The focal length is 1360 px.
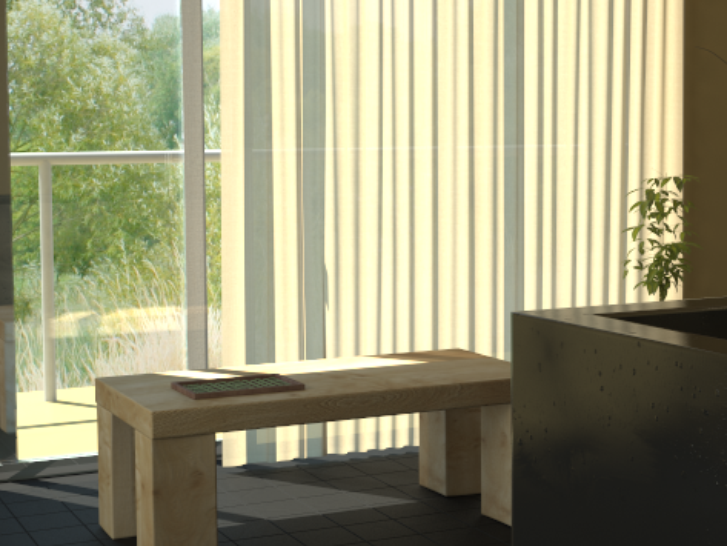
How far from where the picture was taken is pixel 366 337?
4405 millimetres

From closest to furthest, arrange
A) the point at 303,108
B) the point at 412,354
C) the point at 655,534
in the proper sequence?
1. the point at 655,534
2. the point at 412,354
3. the point at 303,108

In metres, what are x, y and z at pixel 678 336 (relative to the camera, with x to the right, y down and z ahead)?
(0.43, 0.09, 1.91)

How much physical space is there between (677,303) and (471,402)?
132 centimetres

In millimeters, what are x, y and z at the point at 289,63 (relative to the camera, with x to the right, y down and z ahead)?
(-231, -654, 4233)

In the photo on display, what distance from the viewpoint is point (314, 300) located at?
14.2ft

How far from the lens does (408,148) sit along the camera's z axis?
444 centimetres

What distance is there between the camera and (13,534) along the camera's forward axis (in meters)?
3.58

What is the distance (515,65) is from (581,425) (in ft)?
8.95

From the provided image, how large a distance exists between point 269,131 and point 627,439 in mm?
2459

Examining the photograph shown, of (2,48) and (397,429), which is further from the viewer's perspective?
(397,429)

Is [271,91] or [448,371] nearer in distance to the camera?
[448,371]

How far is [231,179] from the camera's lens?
417 cm

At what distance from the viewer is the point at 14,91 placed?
406 centimetres

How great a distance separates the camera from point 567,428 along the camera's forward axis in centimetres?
206

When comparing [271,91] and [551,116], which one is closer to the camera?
[271,91]

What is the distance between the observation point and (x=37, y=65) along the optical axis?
4084 mm

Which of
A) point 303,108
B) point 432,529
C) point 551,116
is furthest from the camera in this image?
point 551,116

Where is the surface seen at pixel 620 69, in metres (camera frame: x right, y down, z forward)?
(0.89, -0.71, 4.78)

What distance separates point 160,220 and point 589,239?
1.50m

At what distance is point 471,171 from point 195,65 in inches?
38.4

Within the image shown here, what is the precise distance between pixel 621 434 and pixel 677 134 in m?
3.13

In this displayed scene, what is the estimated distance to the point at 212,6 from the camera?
14.2 feet
